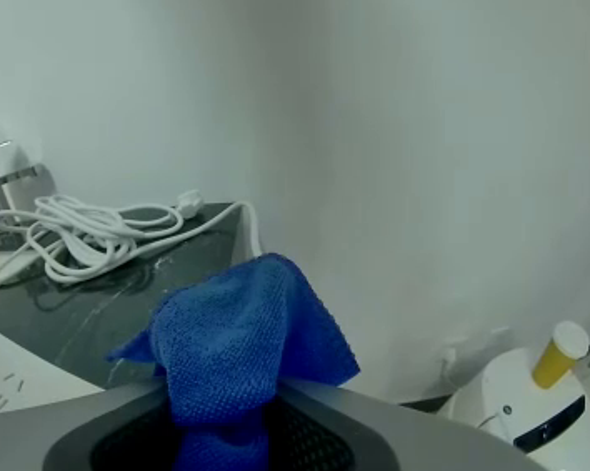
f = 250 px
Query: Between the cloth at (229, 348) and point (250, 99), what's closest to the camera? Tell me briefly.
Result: Of the cloth at (229, 348) and point (250, 99), the shallower in depth is the cloth at (229, 348).
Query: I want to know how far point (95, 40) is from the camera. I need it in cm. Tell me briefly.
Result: Point (95, 40) lies at roughly 28.8 centimeters from the camera.
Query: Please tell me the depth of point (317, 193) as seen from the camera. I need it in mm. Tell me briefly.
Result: Point (317, 193) lies at roughly 468 millimeters from the camera.
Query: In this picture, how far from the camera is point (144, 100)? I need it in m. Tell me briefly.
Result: From the lens, point (144, 100) is about 0.353 meters away.
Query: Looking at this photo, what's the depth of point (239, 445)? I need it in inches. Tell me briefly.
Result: The estimated depth of point (239, 445) from the camera is 2.9 inches.
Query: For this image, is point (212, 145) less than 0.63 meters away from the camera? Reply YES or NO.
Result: YES
